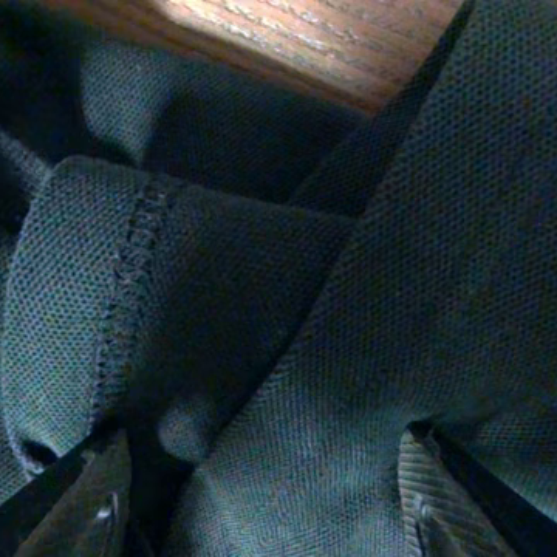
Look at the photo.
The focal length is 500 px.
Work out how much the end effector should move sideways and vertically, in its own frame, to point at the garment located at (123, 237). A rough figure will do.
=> 2 centimeters to the left / 4 centimeters up
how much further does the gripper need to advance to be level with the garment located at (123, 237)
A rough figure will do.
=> 1 centimeter
